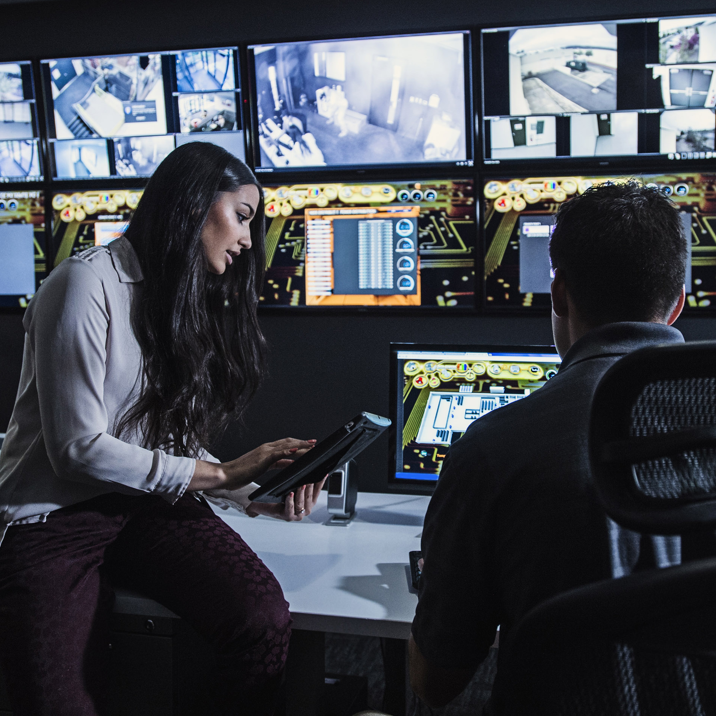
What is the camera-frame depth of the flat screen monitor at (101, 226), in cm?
248.4
